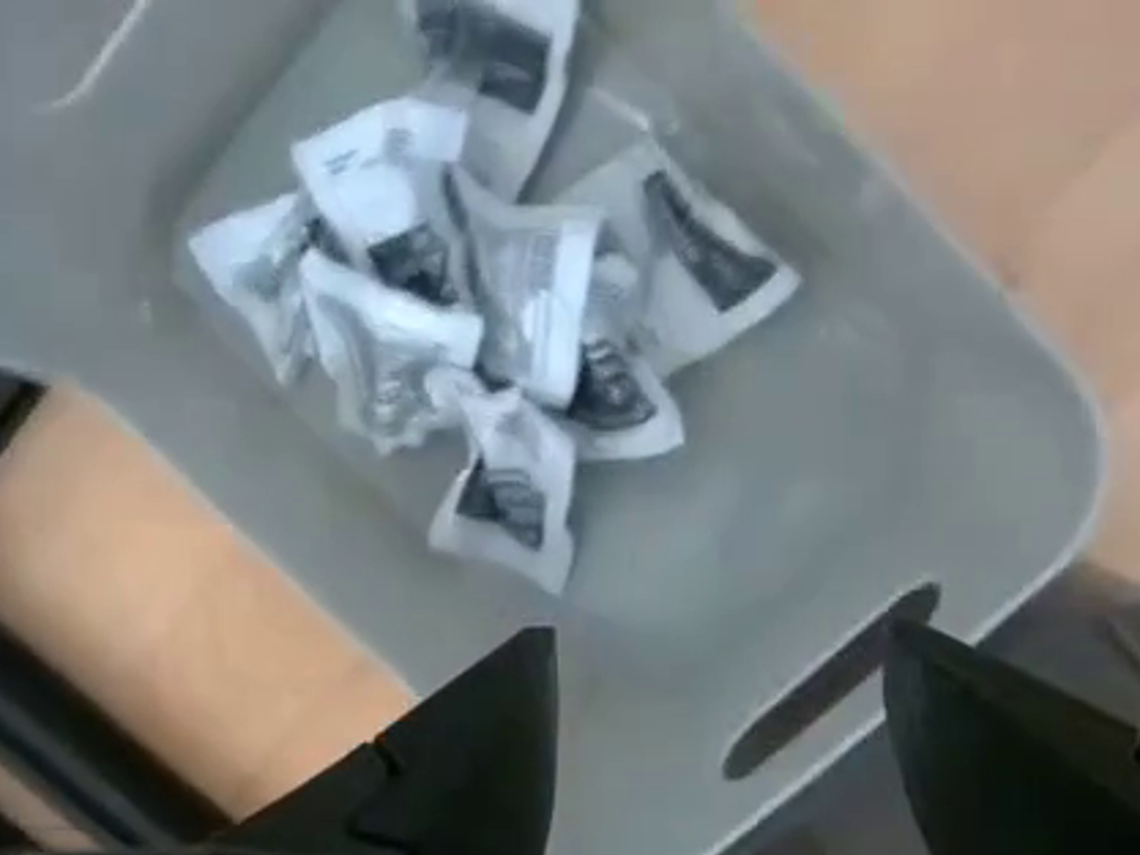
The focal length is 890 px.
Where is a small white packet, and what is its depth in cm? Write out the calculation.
Location: (526, 241)
Edges: (495, 386), (522, 205)
Apparent size = sqrt((522 - 495)^2 + (386 - 205)^2) = 183 px
Physical size ≈ 4.1 cm
Depth = focal length * physical size / apparent size = 890 * 4.1 / 183 = 19.9 cm
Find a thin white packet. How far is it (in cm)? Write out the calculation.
Location: (725, 282)
Edges: (617, 158), (737, 338)
Apparent size = sqrt((737 - 617)^2 + (338 - 158)^2) = 216 px
Physical size ≈ 5.1 cm
Depth = focal length * physical size / apparent size = 890 * 5.1 / 216 = 21.0 cm
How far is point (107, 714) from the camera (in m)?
0.26
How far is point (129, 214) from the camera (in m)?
0.21
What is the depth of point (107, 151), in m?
0.19
